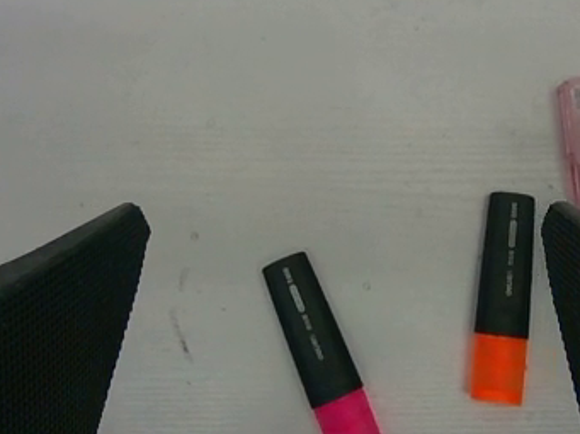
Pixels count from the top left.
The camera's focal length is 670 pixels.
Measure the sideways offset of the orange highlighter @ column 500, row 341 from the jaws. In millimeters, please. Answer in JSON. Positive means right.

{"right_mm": 72}

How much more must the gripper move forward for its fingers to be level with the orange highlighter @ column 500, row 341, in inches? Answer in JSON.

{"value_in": 2.5}

